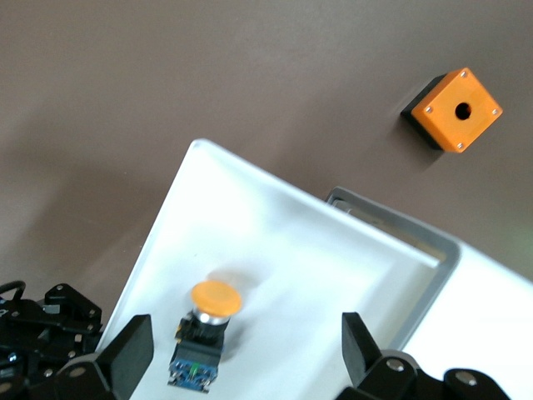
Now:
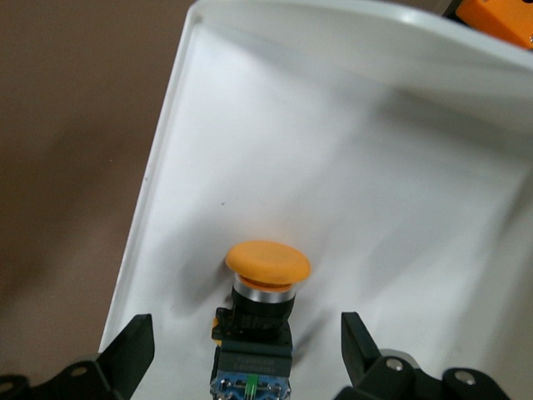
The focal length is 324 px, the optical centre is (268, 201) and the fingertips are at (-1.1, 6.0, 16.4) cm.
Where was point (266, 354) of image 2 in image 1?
[205, 352]
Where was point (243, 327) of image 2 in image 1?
[194, 334]
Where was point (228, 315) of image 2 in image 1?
[187, 324]
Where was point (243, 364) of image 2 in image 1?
[191, 356]
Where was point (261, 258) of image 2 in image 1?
[212, 296]
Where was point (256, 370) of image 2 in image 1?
[198, 360]
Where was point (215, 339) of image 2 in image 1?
[177, 338]
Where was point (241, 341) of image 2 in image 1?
[192, 342]
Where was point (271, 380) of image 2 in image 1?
[206, 368]
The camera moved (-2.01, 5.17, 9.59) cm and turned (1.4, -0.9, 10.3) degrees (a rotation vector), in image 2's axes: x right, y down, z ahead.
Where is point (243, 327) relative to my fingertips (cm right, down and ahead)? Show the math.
In image 1: (194, 334)
Lens distortion: small, but the point shifts too little to triangulate reliably
Depth ~ 16.3 cm
Right of the camera = (x - centre x) * depth / focal length = (243 - 268) * 16.3 / 324 = -1.3 cm
Down from the camera = (y - centre y) * depth / focal length = (327 - 201) * 16.3 / 324 = 6.3 cm
From the fingertips = (right, down, depth) - fingertips = (-1.3, 6.3, 16.3) - (-1.1, 6.0, 16.4) = (-0.2, 0.3, -0.1) cm
Is that point where the fingertips would close? yes
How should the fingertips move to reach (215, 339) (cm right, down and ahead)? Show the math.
In image 1: (177, 338)
Lens distortion: small, but the point shifts too little to triangulate reliably
Depth ~ 16.0 cm
Right of the camera = (x - centre x) * depth / focal length = (215 - 268) * 16.0 / 324 = -2.6 cm
Down from the camera = (y - centre y) * depth / focal length = (339 - 201) * 16.0 / 324 = 6.8 cm
From the fingertips = (right, down, depth) - fingertips = (-2.6, 6.8, 16.0) - (-1.1, 6.0, 16.4) = (-1.5, 0.8, -0.4) cm
Is that point where the fingertips would close? yes
